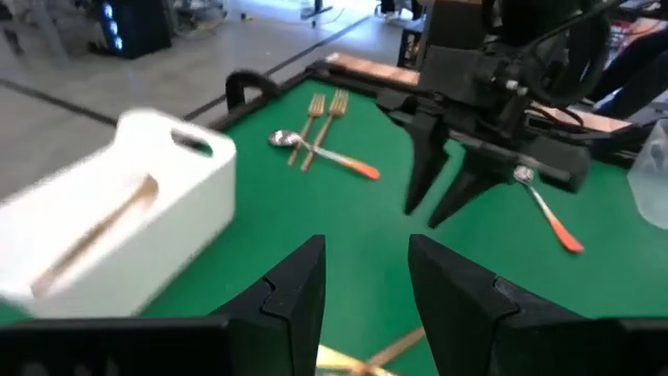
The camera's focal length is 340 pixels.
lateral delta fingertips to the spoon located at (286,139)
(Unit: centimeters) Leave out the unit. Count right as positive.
-8.2
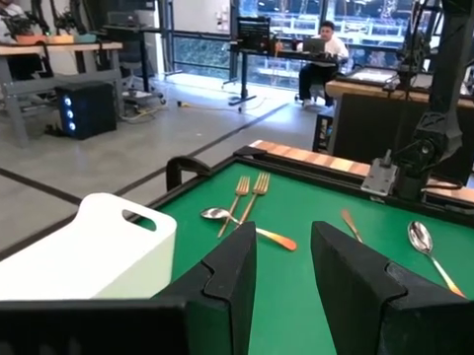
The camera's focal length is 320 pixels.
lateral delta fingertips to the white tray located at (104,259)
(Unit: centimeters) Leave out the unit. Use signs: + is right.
-20.6
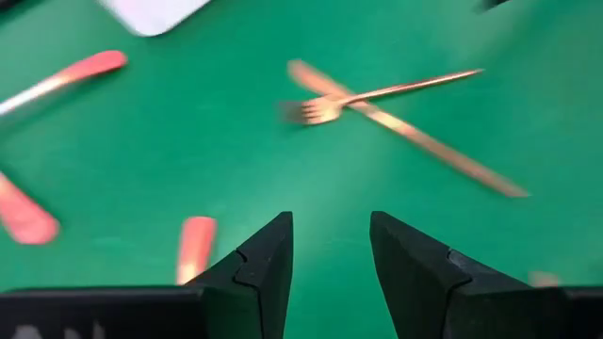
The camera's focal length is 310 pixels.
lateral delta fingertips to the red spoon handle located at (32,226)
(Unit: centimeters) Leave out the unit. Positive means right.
-21.4
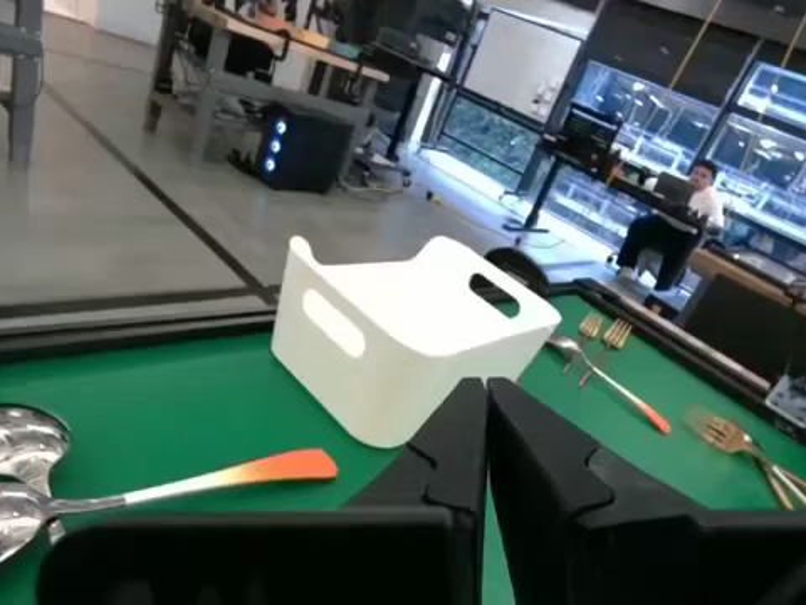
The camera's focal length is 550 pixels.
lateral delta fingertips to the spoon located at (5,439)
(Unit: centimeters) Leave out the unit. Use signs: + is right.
-19.9
